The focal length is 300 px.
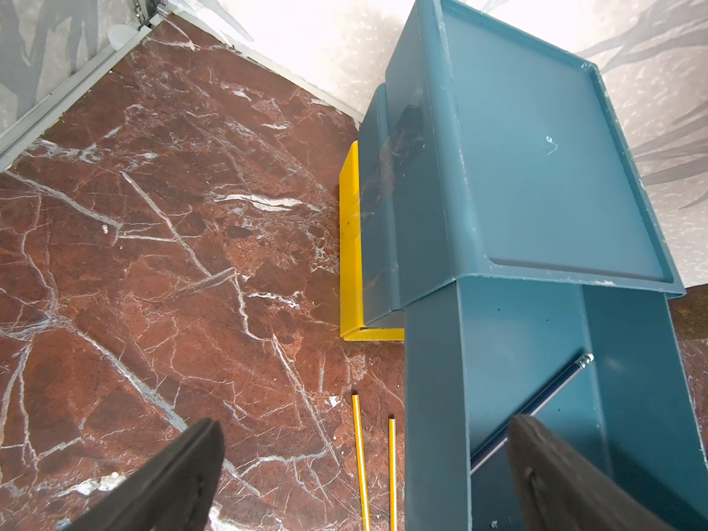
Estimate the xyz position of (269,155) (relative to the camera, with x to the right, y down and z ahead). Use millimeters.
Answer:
(-109, -134, 390)

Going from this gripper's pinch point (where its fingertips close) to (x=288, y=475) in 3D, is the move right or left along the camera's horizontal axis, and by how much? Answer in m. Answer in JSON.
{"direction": "left", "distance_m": 0.065}

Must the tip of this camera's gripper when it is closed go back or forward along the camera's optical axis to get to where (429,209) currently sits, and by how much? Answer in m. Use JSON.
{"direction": "forward", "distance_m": 0.088}

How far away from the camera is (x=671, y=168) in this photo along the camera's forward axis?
40.9cm

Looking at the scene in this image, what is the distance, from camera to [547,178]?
0.194m

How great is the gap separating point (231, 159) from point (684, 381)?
460mm

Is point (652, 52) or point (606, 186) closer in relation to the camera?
point (606, 186)

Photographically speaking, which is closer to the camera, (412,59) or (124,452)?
(412,59)

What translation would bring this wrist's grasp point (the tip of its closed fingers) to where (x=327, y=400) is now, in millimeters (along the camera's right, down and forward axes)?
(-31, 84, 223)

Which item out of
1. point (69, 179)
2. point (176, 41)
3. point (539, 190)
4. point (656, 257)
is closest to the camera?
point (539, 190)

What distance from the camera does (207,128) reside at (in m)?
0.374

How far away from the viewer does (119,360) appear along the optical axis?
0.901 feet

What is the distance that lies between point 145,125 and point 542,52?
16.29 inches

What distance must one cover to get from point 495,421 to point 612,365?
12.1 centimetres

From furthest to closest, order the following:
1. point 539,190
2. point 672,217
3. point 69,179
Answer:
point 672,217 > point 69,179 > point 539,190

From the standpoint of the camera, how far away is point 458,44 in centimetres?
20.6

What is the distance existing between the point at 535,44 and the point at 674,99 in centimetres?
25.9

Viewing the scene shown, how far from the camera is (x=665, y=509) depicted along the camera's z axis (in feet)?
0.632

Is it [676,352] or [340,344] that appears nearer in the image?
[676,352]

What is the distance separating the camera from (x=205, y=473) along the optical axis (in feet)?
0.294

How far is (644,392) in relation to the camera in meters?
0.216

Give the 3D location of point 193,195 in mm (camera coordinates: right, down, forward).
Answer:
(-181, -74, 342)

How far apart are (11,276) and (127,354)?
11.5 centimetres

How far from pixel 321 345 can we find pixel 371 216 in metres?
0.149

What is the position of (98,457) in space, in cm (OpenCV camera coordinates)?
(-20.8, 14.6, 25.0)

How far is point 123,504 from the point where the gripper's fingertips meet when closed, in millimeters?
60

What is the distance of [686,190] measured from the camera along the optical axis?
0.427 metres
